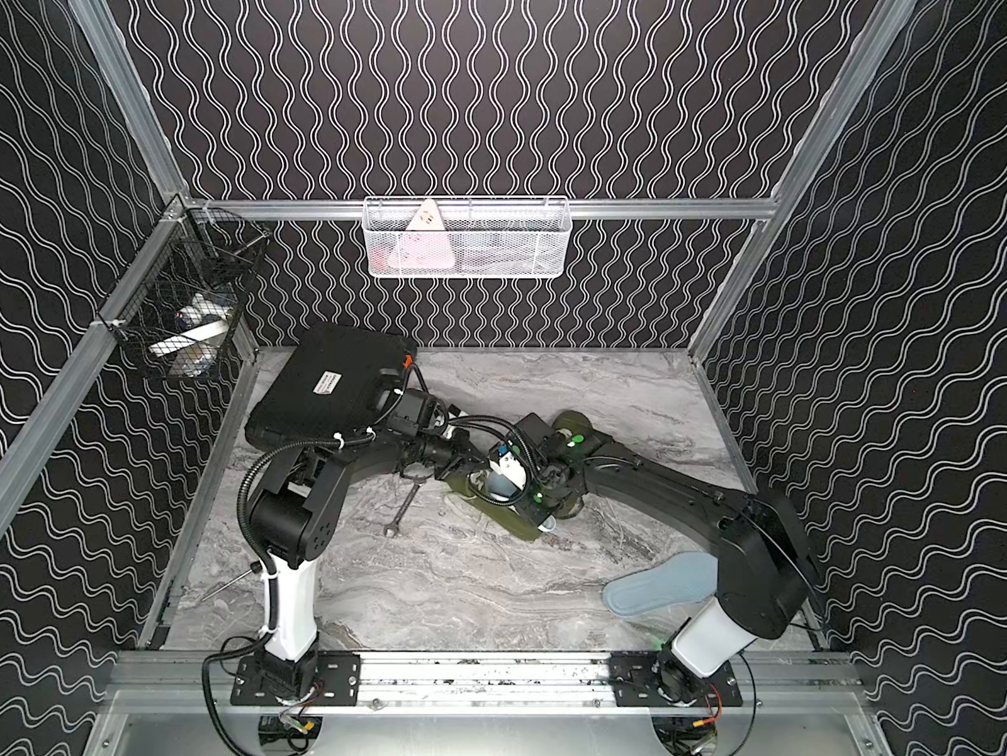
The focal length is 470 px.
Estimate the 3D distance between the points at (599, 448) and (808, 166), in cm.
72.8
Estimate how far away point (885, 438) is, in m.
0.703
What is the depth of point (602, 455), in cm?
60.1
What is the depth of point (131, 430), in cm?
81.3
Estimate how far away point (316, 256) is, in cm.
107.0
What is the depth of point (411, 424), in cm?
81.0
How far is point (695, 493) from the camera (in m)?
0.510
